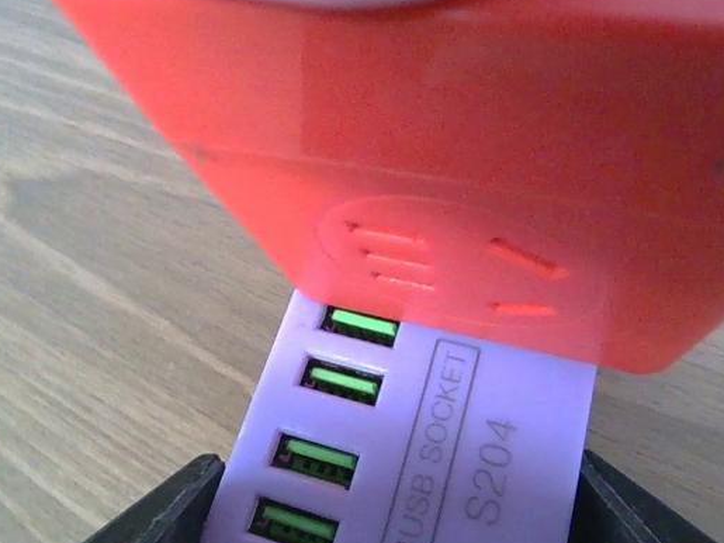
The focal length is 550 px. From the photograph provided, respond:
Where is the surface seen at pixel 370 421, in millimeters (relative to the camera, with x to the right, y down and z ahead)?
(1, 22, 80)

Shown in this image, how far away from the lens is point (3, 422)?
0.122m

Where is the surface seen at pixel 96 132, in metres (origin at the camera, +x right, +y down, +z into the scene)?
(-0.073, -0.038, 0.156)

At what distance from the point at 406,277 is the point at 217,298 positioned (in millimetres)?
71

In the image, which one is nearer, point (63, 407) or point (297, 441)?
point (297, 441)

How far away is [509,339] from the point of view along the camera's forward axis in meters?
0.076

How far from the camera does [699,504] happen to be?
0.093 metres

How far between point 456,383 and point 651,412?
0.048 m

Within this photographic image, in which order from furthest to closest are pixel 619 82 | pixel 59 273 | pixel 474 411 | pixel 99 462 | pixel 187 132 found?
pixel 59 273 > pixel 99 462 > pixel 474 411 > pixel 187 132 > pixel 619 82

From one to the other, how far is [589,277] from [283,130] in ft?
0.102

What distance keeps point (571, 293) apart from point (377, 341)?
38 millimetres

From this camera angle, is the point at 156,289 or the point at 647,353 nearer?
the point at 647,353

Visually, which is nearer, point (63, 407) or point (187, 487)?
point (187, 487)

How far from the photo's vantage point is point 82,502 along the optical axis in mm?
111

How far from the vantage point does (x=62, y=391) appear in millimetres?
123

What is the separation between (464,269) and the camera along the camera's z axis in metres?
0.060

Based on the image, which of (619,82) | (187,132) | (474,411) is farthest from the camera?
(474,411)

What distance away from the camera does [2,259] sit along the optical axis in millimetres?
142

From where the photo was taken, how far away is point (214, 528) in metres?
0.078

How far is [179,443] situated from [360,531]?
0.055m

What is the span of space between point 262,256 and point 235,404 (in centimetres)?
3.5

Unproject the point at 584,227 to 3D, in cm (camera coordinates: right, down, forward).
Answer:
(1.9, -0.4, 4.5)

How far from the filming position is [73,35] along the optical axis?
17.5 cm
